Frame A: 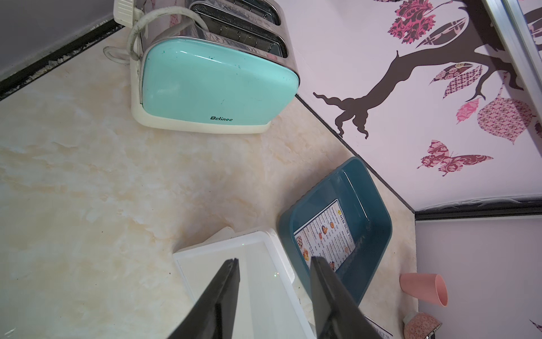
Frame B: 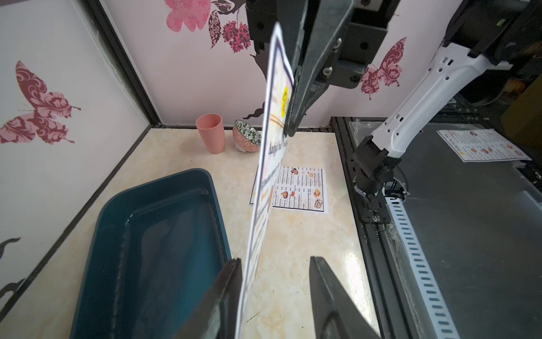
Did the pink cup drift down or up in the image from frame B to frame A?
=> down
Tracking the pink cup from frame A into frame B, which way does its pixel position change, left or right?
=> left
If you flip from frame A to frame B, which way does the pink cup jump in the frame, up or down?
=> up
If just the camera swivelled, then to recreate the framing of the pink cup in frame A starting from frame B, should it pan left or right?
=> left
